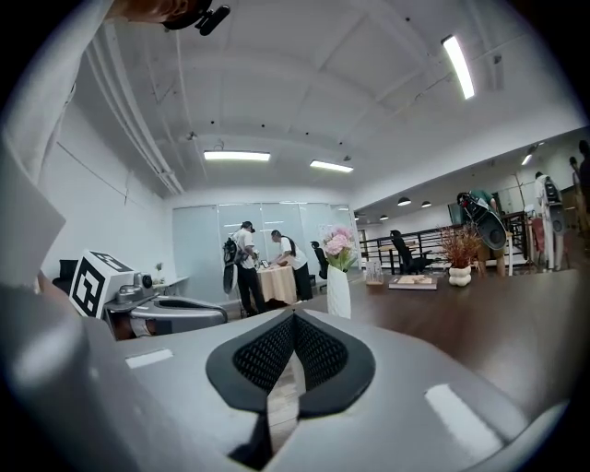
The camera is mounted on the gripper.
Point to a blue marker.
No blue marker in this image.
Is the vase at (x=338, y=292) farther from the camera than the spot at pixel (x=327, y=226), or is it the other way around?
The spot at pixel (x=327, y=226).
